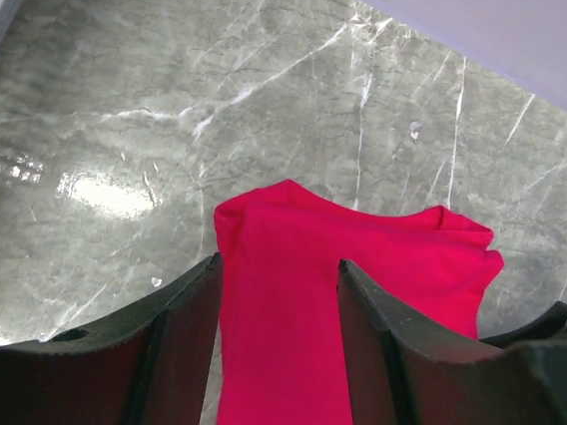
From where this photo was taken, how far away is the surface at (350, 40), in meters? Approximately 0.334m.
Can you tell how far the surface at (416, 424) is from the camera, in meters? The surface at (416, 424) sits about 0.060m away.
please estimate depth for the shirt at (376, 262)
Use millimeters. It's about 326mm away.
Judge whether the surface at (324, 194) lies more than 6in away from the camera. Yes.
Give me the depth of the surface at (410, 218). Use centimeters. It's roughly 34.6cm from the lens.
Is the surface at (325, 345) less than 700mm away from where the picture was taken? Yes.
